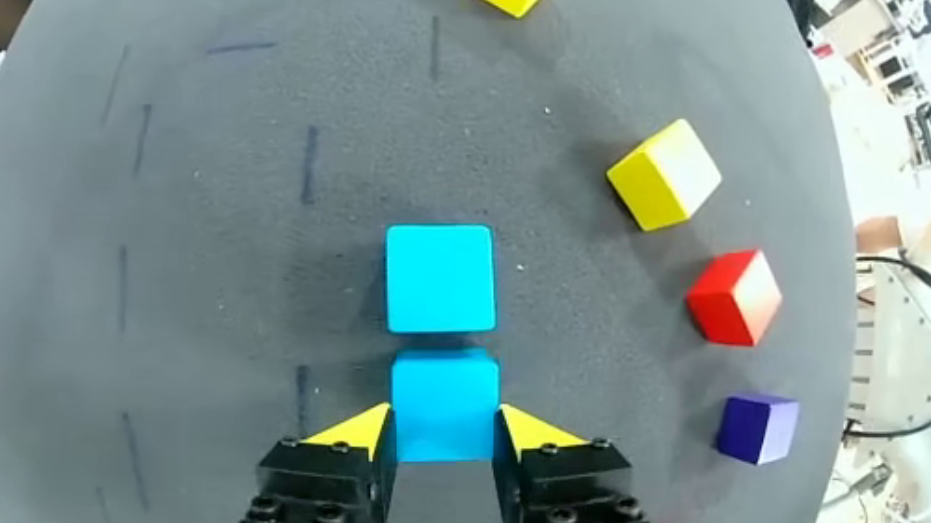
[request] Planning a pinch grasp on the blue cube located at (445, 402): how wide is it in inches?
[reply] Just about 1.1 in.
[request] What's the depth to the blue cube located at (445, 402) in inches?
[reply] Approximately 4.0 in.
